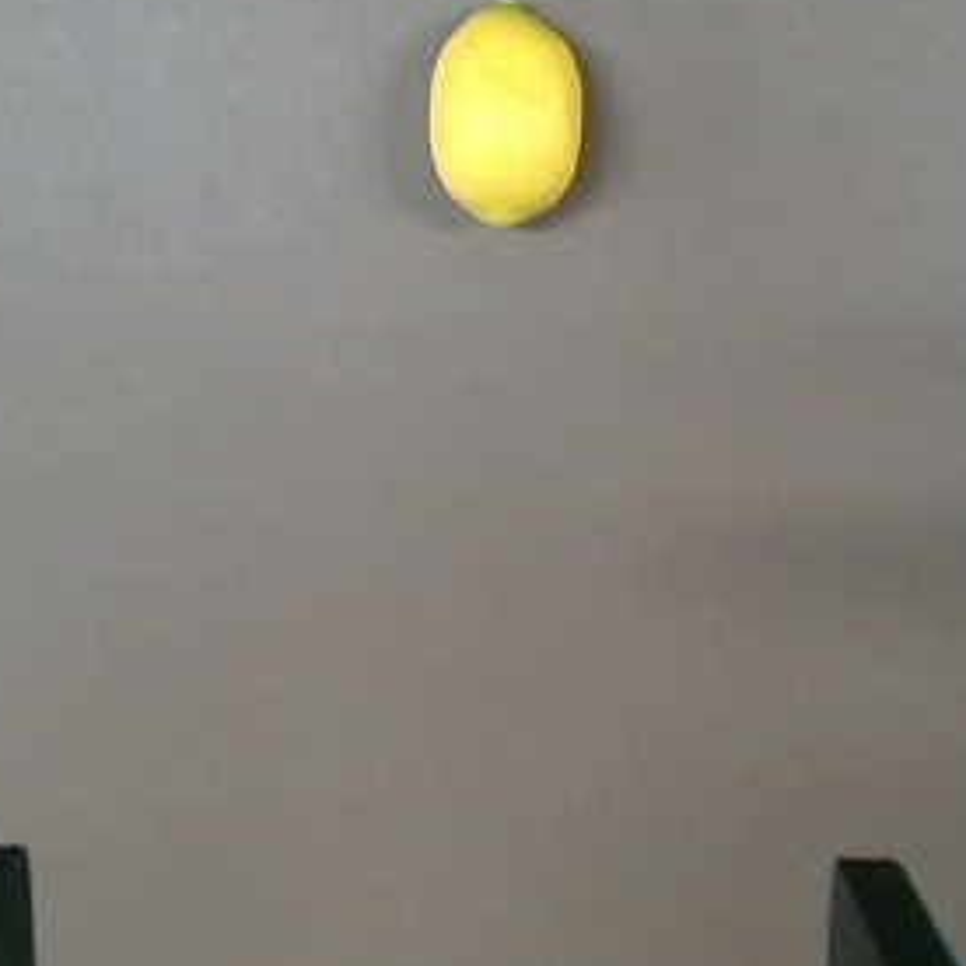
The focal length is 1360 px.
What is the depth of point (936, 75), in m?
0.579
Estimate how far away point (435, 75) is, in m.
0.551
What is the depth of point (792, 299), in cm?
59.6
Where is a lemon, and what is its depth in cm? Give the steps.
Location: (502, 82)
Edges: (432, 110), (579, 110)
Size in pixels = 579 − 432 = 147 px
Physical size ≈ 5.8 cm
Distance = focal length × physical size ÷ size in pixels = 1360 × 5.8 ÷ 147 = 53.7 cm
